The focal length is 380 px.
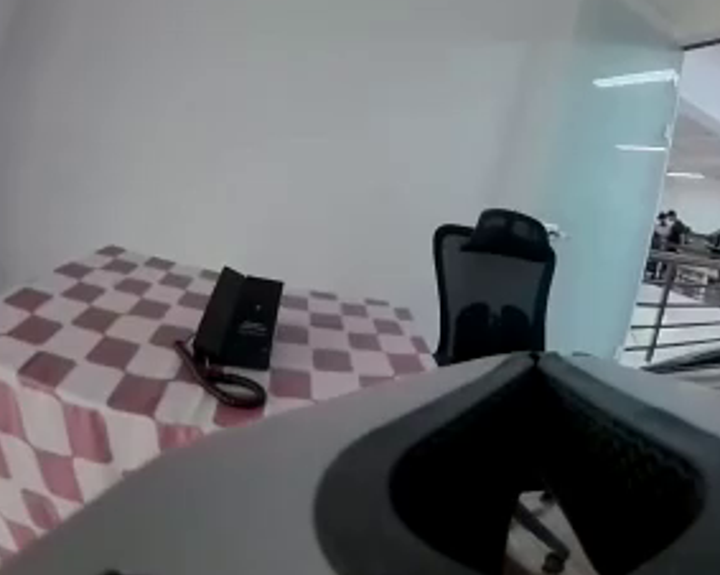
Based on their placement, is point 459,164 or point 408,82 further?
point 459,164

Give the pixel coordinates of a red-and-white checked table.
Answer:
(24, 393)

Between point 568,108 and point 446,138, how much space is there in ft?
2.195

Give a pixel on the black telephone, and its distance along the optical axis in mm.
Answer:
(237, 321), 710 mm

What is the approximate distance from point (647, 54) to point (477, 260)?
5.340 feet

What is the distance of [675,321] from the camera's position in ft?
8.263

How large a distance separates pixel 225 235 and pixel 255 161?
0.991 ft

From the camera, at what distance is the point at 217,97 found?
1420mm

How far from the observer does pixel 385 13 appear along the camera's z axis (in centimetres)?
135.9

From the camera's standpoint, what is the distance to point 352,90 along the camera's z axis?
4.787 ft

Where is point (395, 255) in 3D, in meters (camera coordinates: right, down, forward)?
(0.147, -0.132, 1.696)

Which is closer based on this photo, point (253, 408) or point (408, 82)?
point (253, 408)

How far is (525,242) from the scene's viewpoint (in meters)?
1.342

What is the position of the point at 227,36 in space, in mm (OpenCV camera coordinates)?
(-576, -883, 1345)

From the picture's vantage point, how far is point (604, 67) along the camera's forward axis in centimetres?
146.2

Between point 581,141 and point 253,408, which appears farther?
point 581,141

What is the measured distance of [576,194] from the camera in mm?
1676

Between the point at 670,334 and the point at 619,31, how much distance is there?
8.148 feet

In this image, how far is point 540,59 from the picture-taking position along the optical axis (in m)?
1.457
